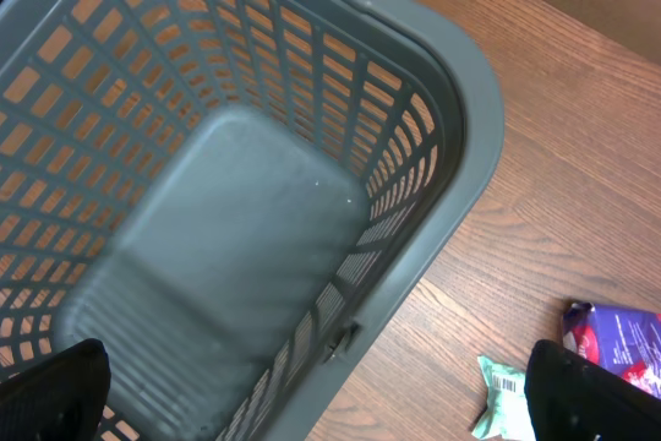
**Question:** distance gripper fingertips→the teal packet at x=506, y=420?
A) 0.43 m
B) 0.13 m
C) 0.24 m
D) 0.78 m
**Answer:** A

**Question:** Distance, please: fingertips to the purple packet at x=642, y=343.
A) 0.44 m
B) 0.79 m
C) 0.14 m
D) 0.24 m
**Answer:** A

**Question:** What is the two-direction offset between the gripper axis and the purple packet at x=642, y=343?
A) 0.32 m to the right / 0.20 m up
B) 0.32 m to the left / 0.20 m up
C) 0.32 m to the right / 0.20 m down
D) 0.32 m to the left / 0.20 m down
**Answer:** C

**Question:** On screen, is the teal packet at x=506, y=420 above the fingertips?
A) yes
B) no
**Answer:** B

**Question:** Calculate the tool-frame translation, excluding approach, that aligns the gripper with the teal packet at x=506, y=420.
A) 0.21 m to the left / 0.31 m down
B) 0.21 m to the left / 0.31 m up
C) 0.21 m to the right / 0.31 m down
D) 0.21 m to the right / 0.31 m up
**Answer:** C

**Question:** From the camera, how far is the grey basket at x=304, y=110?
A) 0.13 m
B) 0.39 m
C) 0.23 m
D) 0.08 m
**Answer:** B

